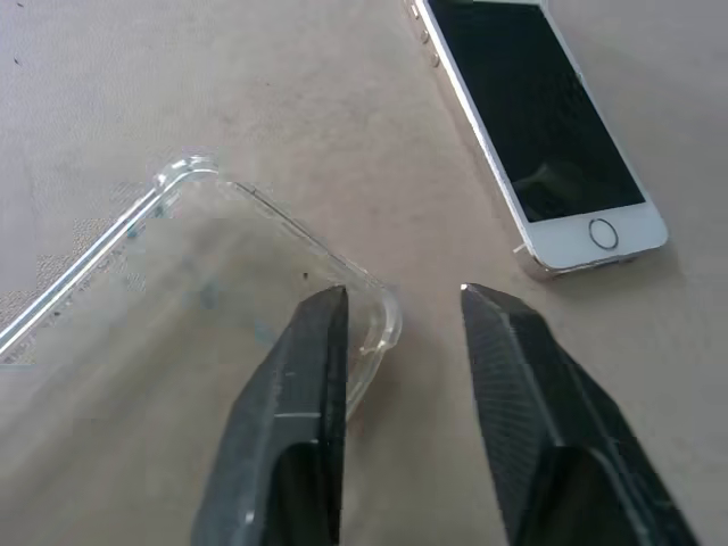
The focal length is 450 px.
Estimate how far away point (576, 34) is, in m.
0.180
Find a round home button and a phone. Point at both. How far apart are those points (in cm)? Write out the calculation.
Round home button: pixel (603, 233), depth ≈ 13.9 cm
Phone: pixel (582, 211), depth ≈ 13.9 cm
Gap across the image ≈ 0.9 cm
Depth gap = 13.9 - 13.9 = 0.0 cm
Distance = √(gap across the image² + depth gap²) = √(0.9² + 0.0²) = 0.9 cm
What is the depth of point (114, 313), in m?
0.103
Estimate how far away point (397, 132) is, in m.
0.139
